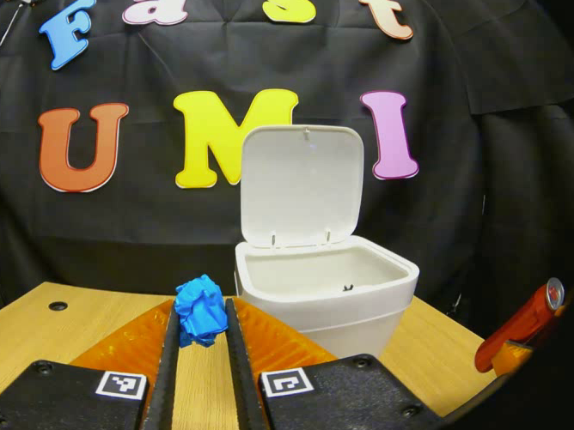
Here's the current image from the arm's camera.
Looking through the camera, the point at x=63, y=295 is about 51 cm away.
Looking through the camera, the point at x=295, y=34 is about 69 cm away.
Looking through the camera, the point at x=108, y=258 is about 60 cm away.
Looking through the camera, the point at x=373, y=260 is about 36 cm away.
